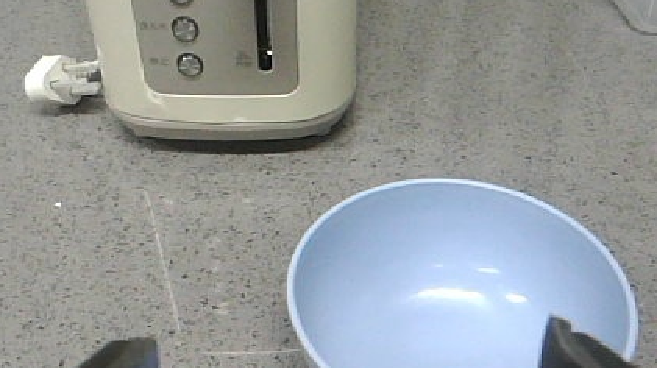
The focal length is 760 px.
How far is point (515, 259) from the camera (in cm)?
34.9
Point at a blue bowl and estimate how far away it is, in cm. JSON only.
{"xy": [428, 284], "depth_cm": 35.8}
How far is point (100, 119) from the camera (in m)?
0.48
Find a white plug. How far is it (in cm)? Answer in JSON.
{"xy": [56, 78], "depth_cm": 47.4}
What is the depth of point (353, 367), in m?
0.33
